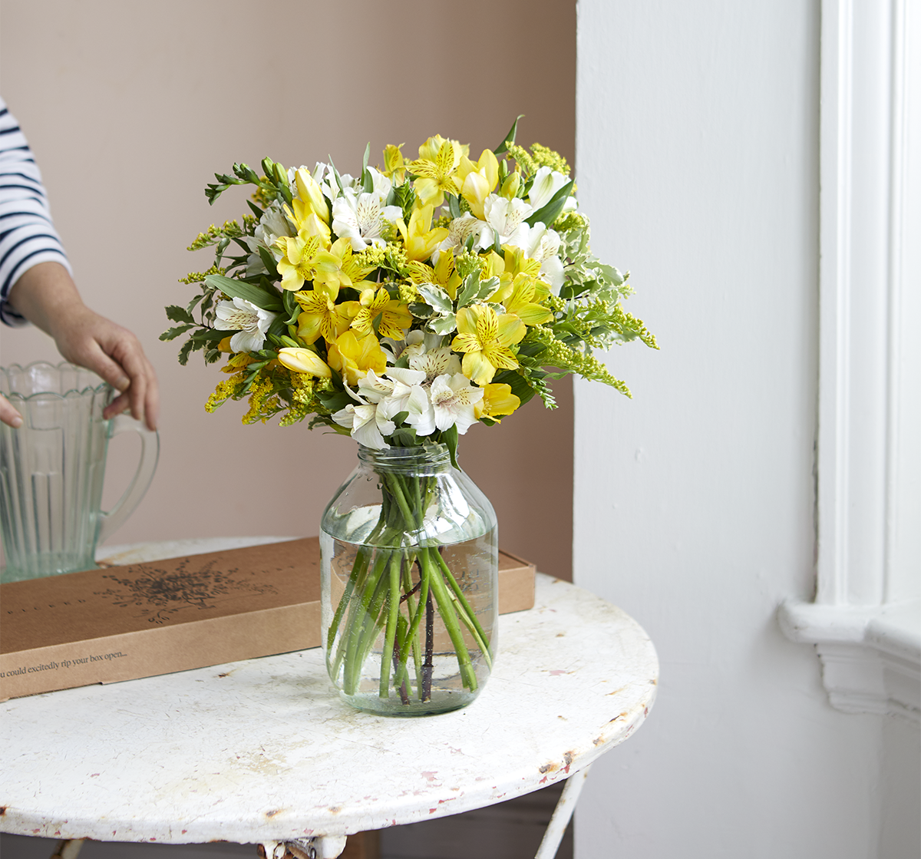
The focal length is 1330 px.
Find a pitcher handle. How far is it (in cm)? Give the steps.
Location: (139, 474)
Opposite edges: (103, 542), (143, 425)
Apparent span = √((143 - 103)² + (542 - 425)²) = 124 px
Actual span ≈ 12.8 cm
Distance from the camera = focal length · actual span / apparent span = 1330 · 12.8 / 124 = 137.3 cm
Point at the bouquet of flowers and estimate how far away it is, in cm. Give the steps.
Location: (405, 334)
Opposite edges: (354, 679), (428, 140)
Apparent span = √((428 - 354)² + (679 - 140)²) = 544 px
Actual span ≈ 39.7 cm
Distance from the camera = focal length · actual span / apparent span = 1330 · 39.7 / 544 = 97.1 cm
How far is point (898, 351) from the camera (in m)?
1.330
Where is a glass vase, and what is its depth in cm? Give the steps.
Location: (408, 583)
Opposite edges: (408, 448), (410, 713)
Apparent span = √((410 - 408)² + (713 - 448)²) = 265 px
Actual span ≈ 20.5 cm
Distance from the camera = focal length · actual span / apparent span = 1330 · 20.5 / 265 = 102.9 cm
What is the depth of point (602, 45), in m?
1.396
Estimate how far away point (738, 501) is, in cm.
142.2
